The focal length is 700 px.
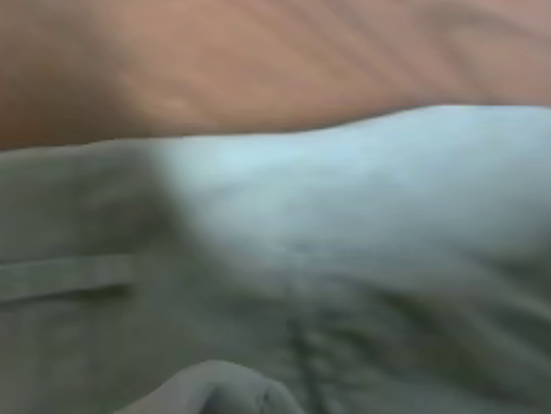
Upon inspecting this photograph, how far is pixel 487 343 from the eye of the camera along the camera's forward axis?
0.871 feet

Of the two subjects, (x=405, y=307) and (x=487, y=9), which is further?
(x=487, y=9)

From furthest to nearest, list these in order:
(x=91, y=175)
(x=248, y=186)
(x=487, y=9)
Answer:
(x=487, y=9), (x=248, y=186), (x=91, y=175)

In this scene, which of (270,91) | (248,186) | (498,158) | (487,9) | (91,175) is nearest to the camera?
(91,175)

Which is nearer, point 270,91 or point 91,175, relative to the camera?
point 91,175

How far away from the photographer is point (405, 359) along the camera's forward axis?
0.247 meters

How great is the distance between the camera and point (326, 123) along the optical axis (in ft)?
0.922

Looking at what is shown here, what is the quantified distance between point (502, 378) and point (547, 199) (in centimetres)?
8.6

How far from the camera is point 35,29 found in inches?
8.93

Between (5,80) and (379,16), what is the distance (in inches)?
6.94

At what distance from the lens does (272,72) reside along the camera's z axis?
27.6 cm

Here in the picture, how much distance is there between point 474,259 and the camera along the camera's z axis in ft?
0.921

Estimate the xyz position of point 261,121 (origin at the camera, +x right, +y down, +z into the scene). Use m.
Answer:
(-0.006, -0.032, 0.264)

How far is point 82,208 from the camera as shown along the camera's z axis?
0.684ft

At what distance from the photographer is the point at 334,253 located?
0.251 meters

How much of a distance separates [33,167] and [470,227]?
169 millimetres

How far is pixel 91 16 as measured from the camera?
0.792 feet

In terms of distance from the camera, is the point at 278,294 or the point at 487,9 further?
the point at 487,9

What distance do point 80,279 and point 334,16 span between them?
16.9 centimetres

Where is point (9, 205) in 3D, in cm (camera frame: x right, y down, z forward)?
(-7.8, 0.0, 19.7)

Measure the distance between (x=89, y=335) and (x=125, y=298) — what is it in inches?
0.64

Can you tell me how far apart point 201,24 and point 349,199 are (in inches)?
3.39

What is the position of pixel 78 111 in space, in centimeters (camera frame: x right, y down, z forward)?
(-6.5, -3.2, 22.5)
